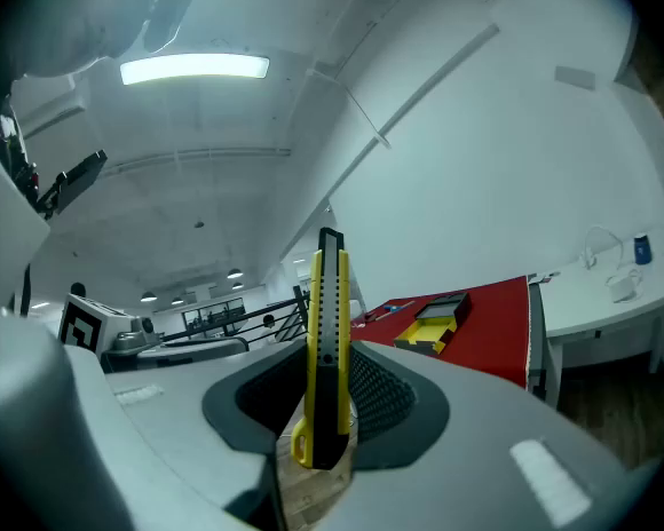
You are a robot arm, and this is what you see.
**Question:** what is distance of the surface at (310, 359) to the camera
Report lengths in inches. No need to be exact.
**Answer:** about 4 inches

**Question:** distance from camera to the point @ (442, 310)? Report lengths in inches. No need to be exact.
**Answer:** about 28 inches

**Question:** Is the surface at (437, 131) further back in the scene than the red table @ (489, 325)?
**Answer:** yes

**Question:** Measured from the camera, is the surface at (336, 184) farther than the surface at (230, 243)?
**Answer:** no

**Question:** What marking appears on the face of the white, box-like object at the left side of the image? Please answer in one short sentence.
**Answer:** It bears a black and white geometric pattern resembling a square fiducial marker.

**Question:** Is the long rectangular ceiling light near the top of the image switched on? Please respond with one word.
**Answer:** Yes

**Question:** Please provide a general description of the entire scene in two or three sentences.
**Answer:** A gripper with dark, textured jaws holds a yellow and black utility knife upright in the center of the view. Behind it, to the right, a red-covered table carries a yellow and black box, and a white desk stands against a white wall. The left side shows a white object bearing a black and white marking, with an open indoor space and hanging lamps in the background.

